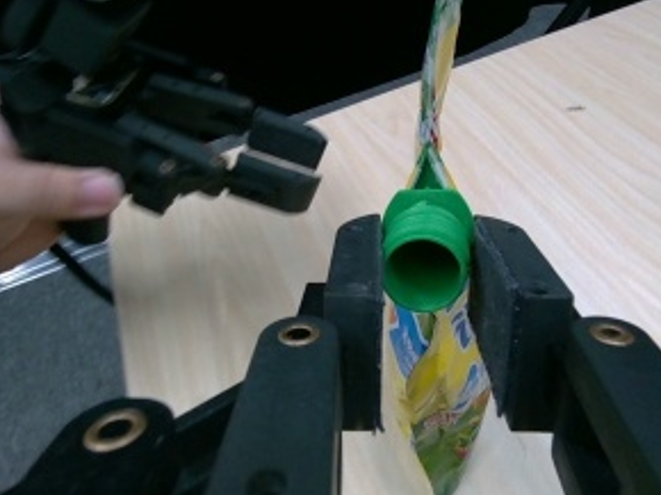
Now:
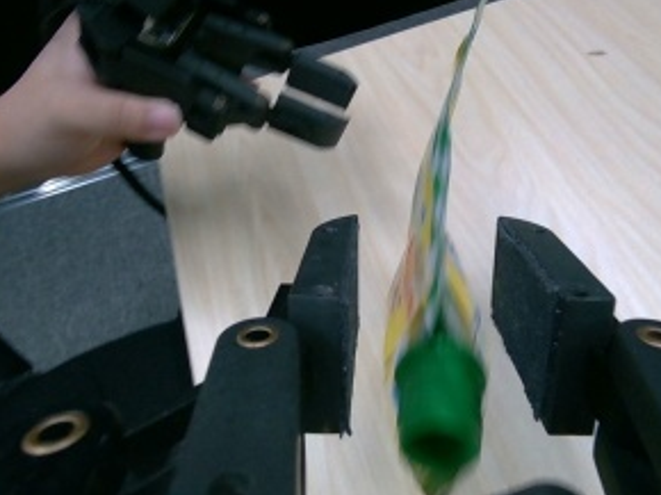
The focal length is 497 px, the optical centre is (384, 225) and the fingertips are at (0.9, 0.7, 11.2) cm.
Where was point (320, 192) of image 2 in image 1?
[291, 265]
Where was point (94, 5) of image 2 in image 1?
[14, 66]
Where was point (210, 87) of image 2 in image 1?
[156, 150]
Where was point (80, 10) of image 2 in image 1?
out of view
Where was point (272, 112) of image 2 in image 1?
[230, 175]
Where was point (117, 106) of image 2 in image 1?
[42, 178]
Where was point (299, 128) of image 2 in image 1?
[264, 192]
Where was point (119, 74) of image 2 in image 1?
[45, 142]
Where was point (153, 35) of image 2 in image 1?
[86, 95]
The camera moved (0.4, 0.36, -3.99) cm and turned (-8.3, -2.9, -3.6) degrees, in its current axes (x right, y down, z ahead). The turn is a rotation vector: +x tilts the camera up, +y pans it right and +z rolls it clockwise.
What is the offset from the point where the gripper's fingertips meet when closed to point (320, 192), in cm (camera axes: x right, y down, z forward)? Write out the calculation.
Same point in image 1: (291, 265)
Lens distortion: small
Without the rotation = (291, 265) rotated by (8.3, 2.9, 3.6) degrees = (317, 188)
Parallax in y = 188 - 192 = -4 px, too small to triangulate
Estimated depth ≈ 37.0 cm
Right of the camera = (x - centre x) × depth / focal length = (320 - 384) × 37.0 / 497 = -4.8 cm
Down from the camera = (y - centre y) × depth / focal length = (192 - 225) × 37.0 / 497 = -2.5 cm
From the fingertips = (right, down, depth) - fingertips = (-4.8, -2.5, 37.0) - (0.9, 0.7, 11.2) = (-5.7, -3.2, 25.8) cm
If I closed now, would that point be between the fingertips? no
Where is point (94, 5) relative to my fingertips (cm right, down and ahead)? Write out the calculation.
Same point in image 1: (14, 66)
Lens distortion: small
Without the rotation = (14, 66) rotated by (8.3, 2.9, 3.6) degrees = (44, -34)
Parallax in x = 44 - 94 = -50 px
Pixels from centre = 44 - 384 = -340 px
Depth = (focal length × move right - pixels from centre × move ahead) / parallax = (497 × 0.4 - (-340) × (-3.99)) / (-50) = (198.8 - 1356.6) / (-50) = -1157.8 / (-50) = 23.2 cm
Right of the camera ≈ -13.7 cm
Down from the camera ≈ -10.4 cm
From the fingertips = (right, down, depth) - fingertips = (-13.7, -10.4, 23.2) - (0.9, 0.7, 11.2) = (-14.6, -11.1, 12.0) cm
If I closed now, would that point be between the fingertips? no
